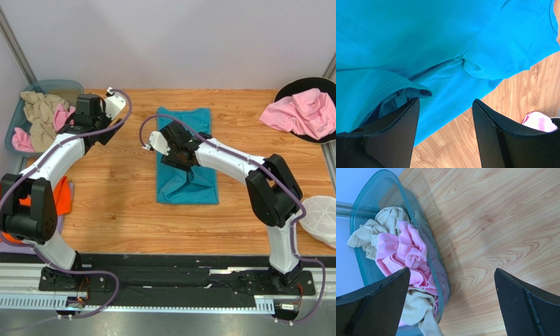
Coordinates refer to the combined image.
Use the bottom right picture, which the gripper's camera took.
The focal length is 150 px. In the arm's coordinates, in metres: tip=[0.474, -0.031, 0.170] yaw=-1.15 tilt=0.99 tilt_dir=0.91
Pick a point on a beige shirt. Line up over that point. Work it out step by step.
Beige shirt: at (383, 220)
Where the gripper would land: (501, 261)
Gap right in the image ≈ -0.311 m
Gap up in the image ≈ 0.095 m
Image right, in the arm's axes = (cos(yaw), sin(yaw)) = (cos(-1.15), sin(-1.15)) = (0.408, -0.913)
Image up, in the arm's axes = (-sin(yaw), cos(yaw)) = (0.913, 0.408)
Move = gap right * image right + gap up * image up = -0.311 * (0.408, -0.913) + 0.095 * (0.913, 0.408) = (-0.040, 0.323) m
Goal = tip + move = (0.474, -0.031) + (-0.040, 0.323) = (0.434, 0.292) m
Distance to move = sqrt((-0.040)^2 + 0.323^2) = 0.325 m
Lined up before moving (within 0.02 m)? 0.325 >= 0.02, so no
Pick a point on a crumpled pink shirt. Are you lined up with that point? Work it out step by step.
Crumpled pink shirt: at (404, 254)
Where the gripper would land: (501, 261)
Gap right in the image ≈ -0.126 m
Gap up in the image ≈ 0.013 m
Image right, in the arm's axes = (cos(yaw), sin(yaw)) = (cos(-1.15), sin(-1.15)) = (0.408, -0.913)
Image up, in the arm's axes = (-sin(yaw), cos(yaw)) = (0.913, 0.408)
Move = gap right * image right + gap up * image up = -0.126 * (0.408, -0.913) + 0.013 * (0.913, 0.408) = (-0.040, 0.120) m
Goal = tip + move = (0.474, -0.031) + (-0.040, 0.120) = (0.434, 0.089) m
Distance to move = sqrt((-0.040)^2 + 0.120^2) = 0.126 m
Lined up (within 0.02 m)? 0.126 >= 0.02, so no
